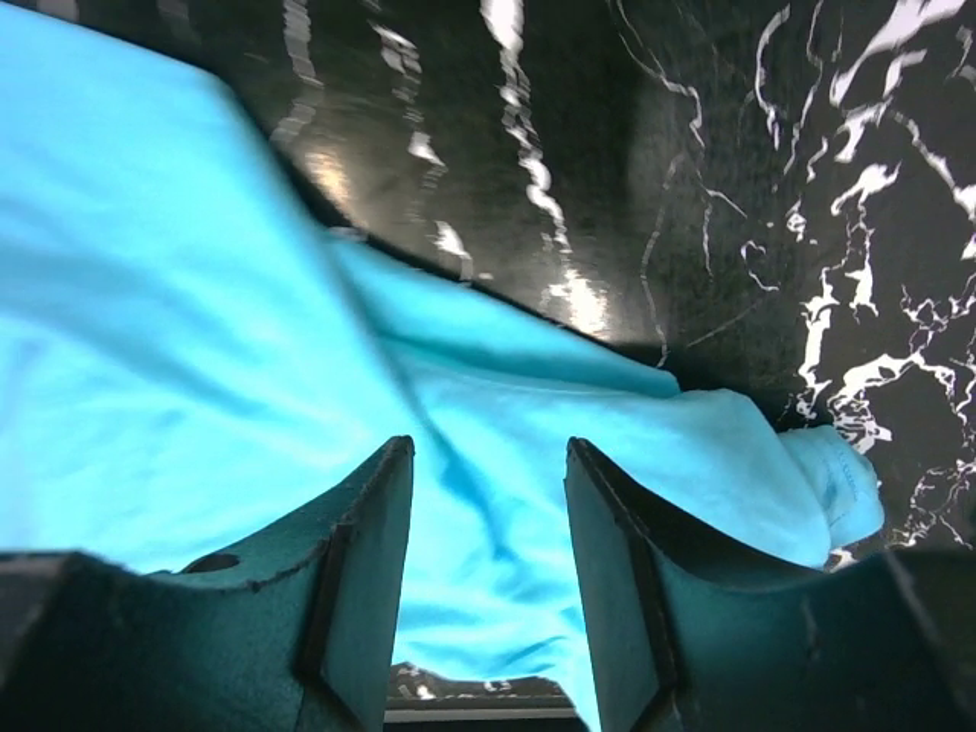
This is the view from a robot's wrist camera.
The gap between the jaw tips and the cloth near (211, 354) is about 14.4 cm.
